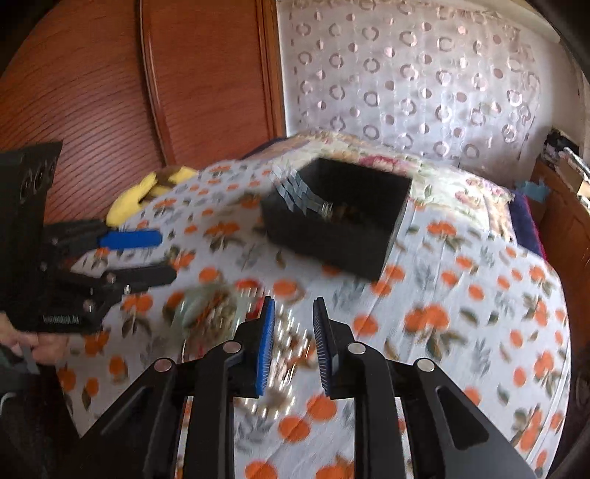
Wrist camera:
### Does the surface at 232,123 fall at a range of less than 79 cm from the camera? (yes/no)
no

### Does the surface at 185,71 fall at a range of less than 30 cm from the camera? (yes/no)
no

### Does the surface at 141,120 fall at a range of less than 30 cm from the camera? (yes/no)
no

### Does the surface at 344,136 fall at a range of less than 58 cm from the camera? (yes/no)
no

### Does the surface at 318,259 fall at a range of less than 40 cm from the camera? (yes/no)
yes

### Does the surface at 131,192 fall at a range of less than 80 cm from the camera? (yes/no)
yes

